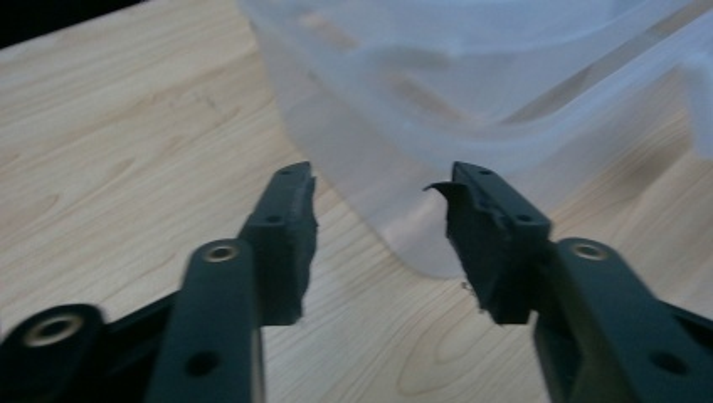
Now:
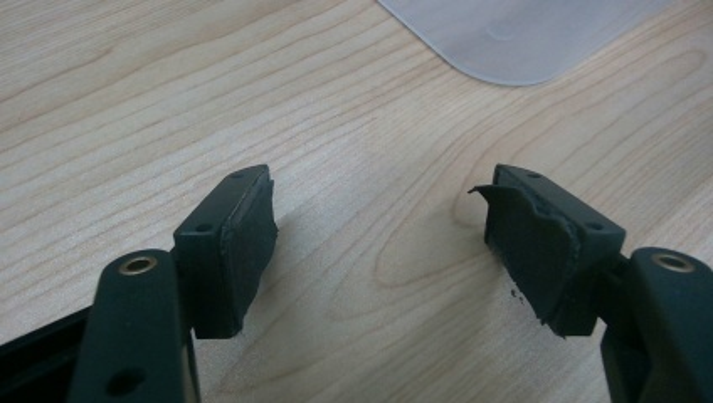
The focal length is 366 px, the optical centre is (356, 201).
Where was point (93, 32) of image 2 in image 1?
[161, 241]
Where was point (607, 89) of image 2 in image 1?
hidden
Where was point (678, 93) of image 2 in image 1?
hidden
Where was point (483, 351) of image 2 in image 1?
out of view
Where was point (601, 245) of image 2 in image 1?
on the gripper
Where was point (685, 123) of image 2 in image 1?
hidden
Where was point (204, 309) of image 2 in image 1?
on the gripper
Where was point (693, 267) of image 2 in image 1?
on the gripper
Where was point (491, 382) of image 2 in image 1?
out of view
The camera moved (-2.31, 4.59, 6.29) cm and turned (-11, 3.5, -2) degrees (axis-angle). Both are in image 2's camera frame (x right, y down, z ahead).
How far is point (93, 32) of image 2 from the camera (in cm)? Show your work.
Match in image 1: (161, 241)
Lens distortion: small
Without the rotation = (161, 241) rotated by (11, -3.5, 2) degrees = (131, 163)
Disparity in y = 163 - 32 = 131 px
Pixels from centre = 163 - 201 = -38 px
Depth = (focal length · move down - pixels from centre · move ahead) / disparity = (366 · 4.59 - (-38) · 6.29) / 131 = (1679.94 - (-239.02)) / 131 = 1918.96 / 131 = 14.6 cm
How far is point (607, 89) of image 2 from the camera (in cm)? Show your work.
Match in image 1: hidden, so can't triangulate
Depth by eye ≈ 13.6 cm
